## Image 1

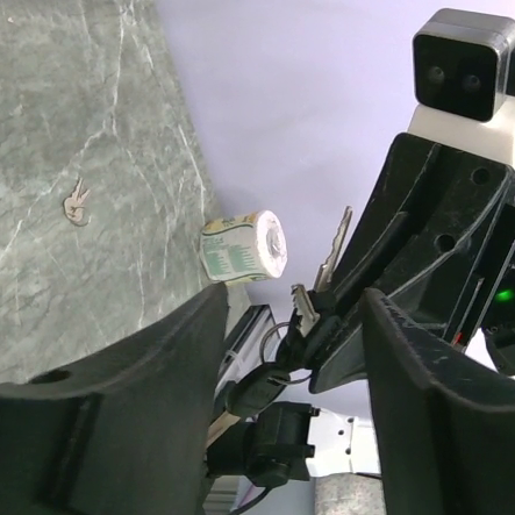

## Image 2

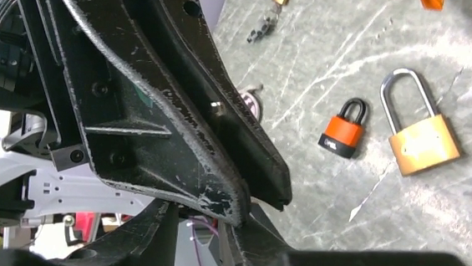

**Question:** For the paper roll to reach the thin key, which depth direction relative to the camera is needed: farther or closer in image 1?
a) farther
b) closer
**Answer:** b

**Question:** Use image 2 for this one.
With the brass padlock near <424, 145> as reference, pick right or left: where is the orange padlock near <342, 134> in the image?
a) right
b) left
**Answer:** b

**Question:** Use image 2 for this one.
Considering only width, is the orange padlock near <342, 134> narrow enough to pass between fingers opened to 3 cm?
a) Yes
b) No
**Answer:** b

